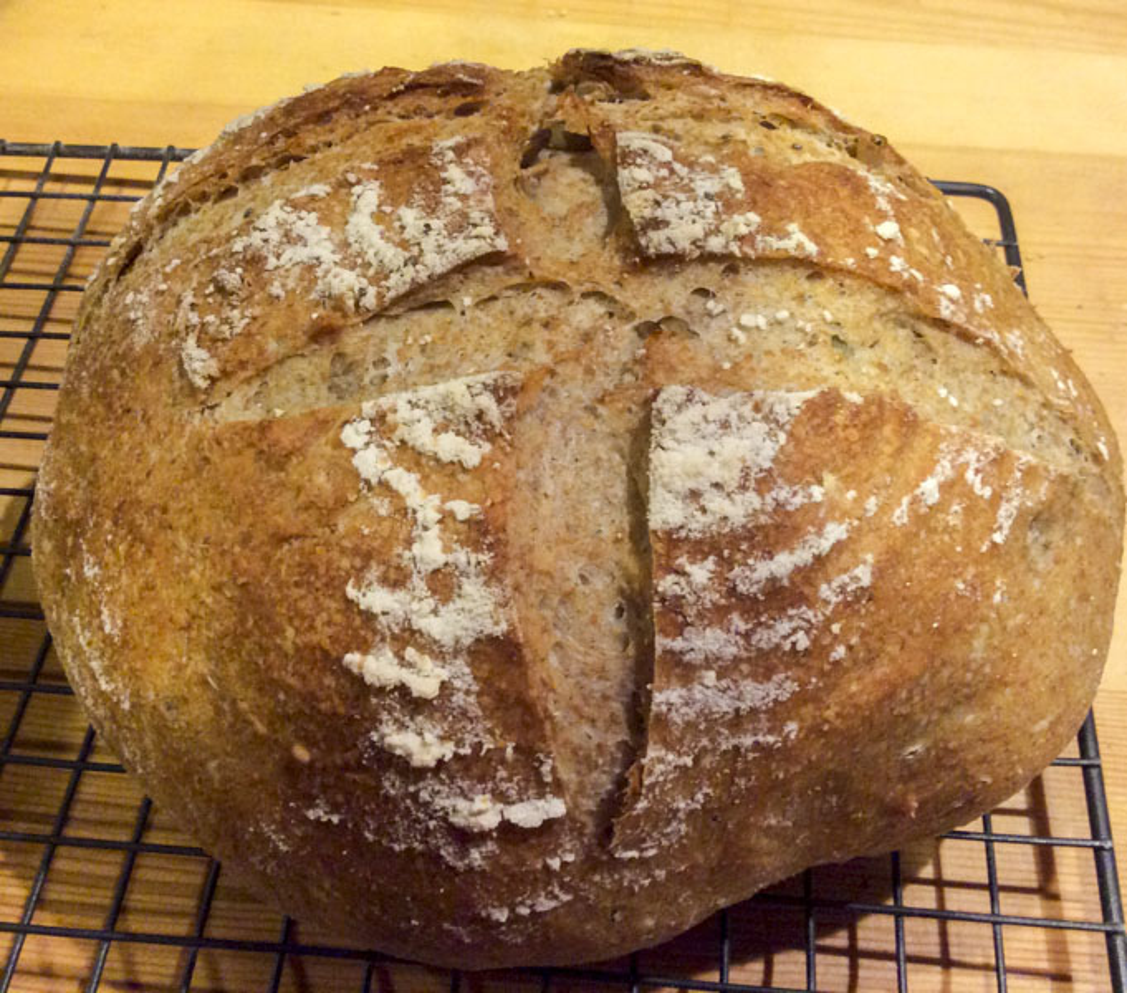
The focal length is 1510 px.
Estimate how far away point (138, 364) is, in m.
0.347
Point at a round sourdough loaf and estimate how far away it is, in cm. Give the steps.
Location: (565, 507)
Endpoints: (43, 490), (1119, 523)
Size in the image = √((1119 - 43)² + (523 - 490)²) = 1077 px
Physical size ≈ 23.5 cm
Depth = focal length · physical size / size in the image = 1510 · 23.5 / 1077 = 32.9 cm
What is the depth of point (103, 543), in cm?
33.9
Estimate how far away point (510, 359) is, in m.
0.329
